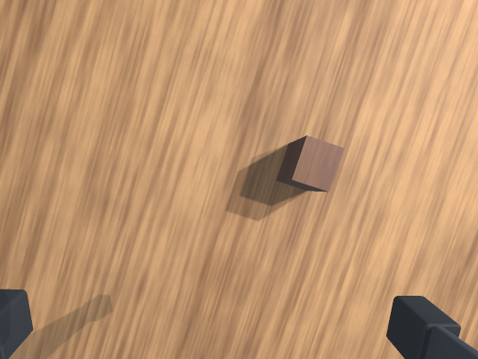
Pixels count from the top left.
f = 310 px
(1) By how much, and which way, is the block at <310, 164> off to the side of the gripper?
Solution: Right by 2.8 inches.
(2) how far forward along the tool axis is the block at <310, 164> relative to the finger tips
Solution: ~5.4 inches.
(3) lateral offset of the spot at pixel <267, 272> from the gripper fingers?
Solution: Right by 2.0 inches.
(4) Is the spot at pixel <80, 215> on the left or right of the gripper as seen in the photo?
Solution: Left.
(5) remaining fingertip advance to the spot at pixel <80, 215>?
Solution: ~6.3 inches.
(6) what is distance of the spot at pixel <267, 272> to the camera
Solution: ~10.4 inches.
